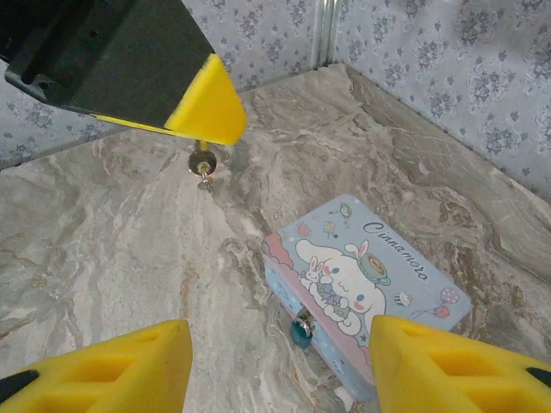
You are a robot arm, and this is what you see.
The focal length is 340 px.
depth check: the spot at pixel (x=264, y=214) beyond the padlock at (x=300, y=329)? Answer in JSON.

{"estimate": true}

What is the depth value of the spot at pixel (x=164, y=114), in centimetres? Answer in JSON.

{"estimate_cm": 12.7}

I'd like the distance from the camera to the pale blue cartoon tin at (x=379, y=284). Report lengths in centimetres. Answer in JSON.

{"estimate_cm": 31.9}

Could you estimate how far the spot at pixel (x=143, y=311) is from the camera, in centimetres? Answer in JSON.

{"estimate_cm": 37.7}

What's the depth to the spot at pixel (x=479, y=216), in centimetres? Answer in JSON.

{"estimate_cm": 46.9}

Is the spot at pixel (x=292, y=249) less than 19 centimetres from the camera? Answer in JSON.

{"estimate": false}

